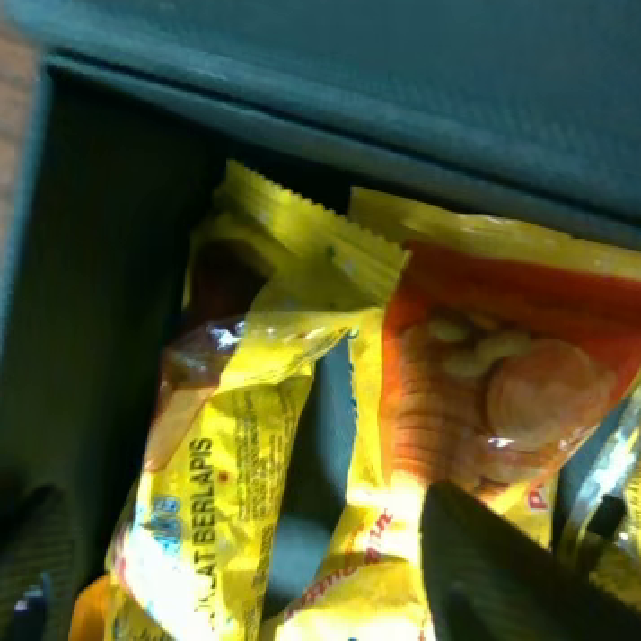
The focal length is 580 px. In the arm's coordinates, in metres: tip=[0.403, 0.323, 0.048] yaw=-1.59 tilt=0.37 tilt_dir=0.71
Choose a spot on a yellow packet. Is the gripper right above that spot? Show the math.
Yellow packet: pixel (207, 480)
Going straight down, the gripper lands at: (266, 473)
Gap right in the image ≈ -0.011 m
Gap up in the image ≈ 0.000 m
Image right, in the arm's axes = (cos(yaw), sin(yaw)) = (cos(-1.59), sin(-1.59)) = (-0.019, -1.000)
Image up, in the arm's axes = (-sin(yaw), cos(yaw)) = (1.000, -0.019)
Move = gap right * image right + gap up * image up = -0.011 * (-0.019, -1.000) + 0.000 * (1.000, -0.019) = (0.000, 0.011) m
Target = tip + move = (0.403, 0.323) + (0.000, 0.011) = (0.403, 0.334) m
Length of the move = sqrt(0.000^2 + 0.011^2) = 0.011 m
Lined up (within 0.02 m)? 0.011 < 0.02, so yes
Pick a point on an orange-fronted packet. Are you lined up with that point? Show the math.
Orange-fronted packet: pixel (514, 390)
Going straight down, the gripper lands at: (266, 473)
Gap right in the image ≈ 0.045 m
Gap up in the image ≈ 0.020 m
Image right, in the arm's axes = (cos(yaw), sin(yaw)) = (cos(-1.59), sin(-1.59)) = (-0.019, -1.000)
Image up, in the arm's axes = (-sin(yaw), cos(yaw)) = (1.000, -0.019)
Move = gap right * image right + gap up * image up = 0.045 * (-0.019, -1.000) + 0.020 * (1.000, -0.019) = (0.019, -0.045) m
Target = tip + move = (0.403, 0.323) + (0.019, -0.045) = (0.422, 0.278) m
Length of the move = sqrt(0.019^2 + (-0.045)^2) = 0.049 m
Lined up (within 0.02 m)? 0.049 >= 0.02, so no
